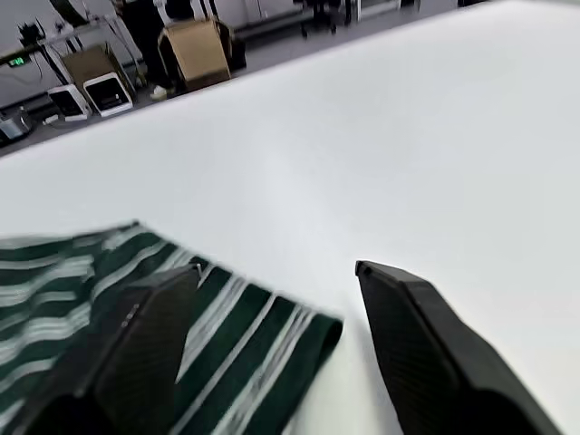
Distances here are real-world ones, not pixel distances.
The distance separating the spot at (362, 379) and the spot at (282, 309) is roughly 40 millimetres.
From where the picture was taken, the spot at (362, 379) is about 95 millimetres away.
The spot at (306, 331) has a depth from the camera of 108 millimetres.
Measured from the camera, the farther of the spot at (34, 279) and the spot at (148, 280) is the spot at (34, 279).
